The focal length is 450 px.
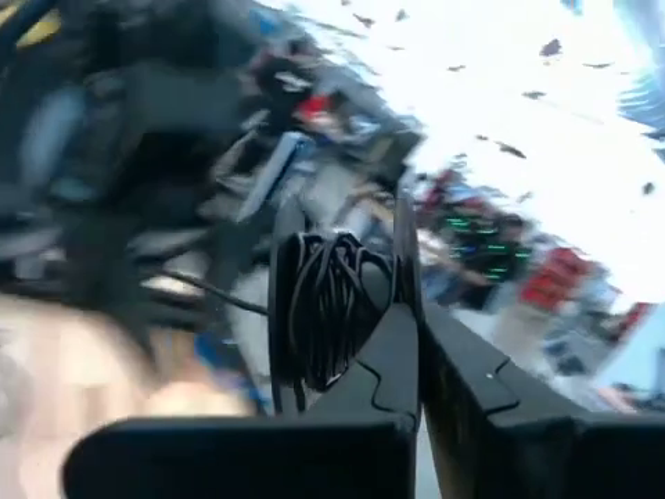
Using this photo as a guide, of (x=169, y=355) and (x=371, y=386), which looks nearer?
(x=371, y=386)

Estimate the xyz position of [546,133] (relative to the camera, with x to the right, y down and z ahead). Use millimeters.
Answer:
(1816, -981, 3632)

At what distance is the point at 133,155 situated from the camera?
0.857 ft

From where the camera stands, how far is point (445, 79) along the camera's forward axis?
3.835 meters

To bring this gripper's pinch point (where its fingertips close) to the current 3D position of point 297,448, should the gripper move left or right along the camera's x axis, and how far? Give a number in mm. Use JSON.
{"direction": "left", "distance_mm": 22}

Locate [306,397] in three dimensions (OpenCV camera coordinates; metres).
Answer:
(-0.007, 0.040, 0.122)

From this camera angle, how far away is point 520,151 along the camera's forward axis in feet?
12.127

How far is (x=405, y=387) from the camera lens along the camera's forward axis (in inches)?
2.51

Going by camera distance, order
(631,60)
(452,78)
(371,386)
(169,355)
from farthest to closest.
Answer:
1. (452,78)
2. (631,60)
3. (169,355)
4. (371,386)

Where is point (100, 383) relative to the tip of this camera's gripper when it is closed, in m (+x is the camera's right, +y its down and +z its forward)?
(-0.280, 0.133, 0.419)

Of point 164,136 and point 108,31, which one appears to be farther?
point 108,31

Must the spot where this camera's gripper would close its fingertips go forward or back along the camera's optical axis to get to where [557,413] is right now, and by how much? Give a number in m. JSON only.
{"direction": "back", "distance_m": 0.054}

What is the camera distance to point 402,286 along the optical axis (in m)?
0.110

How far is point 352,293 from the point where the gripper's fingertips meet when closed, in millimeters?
22

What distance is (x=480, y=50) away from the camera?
3727 millimetres

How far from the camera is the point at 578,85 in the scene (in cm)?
348.7

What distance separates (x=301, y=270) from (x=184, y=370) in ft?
1.810

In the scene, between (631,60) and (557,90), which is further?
(557,90)

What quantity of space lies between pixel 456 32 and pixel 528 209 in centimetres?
166.0

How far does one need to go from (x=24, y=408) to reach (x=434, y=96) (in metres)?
3.929

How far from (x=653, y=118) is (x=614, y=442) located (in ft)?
13.872

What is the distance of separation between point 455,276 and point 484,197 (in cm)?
78.3

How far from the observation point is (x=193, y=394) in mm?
589

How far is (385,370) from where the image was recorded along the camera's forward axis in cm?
6.8

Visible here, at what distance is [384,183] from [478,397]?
3869 mm

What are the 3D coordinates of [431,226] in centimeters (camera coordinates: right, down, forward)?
(84.6, -19.4, 374.0)

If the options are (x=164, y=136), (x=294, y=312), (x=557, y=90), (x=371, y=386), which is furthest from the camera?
(x=557, y=90)
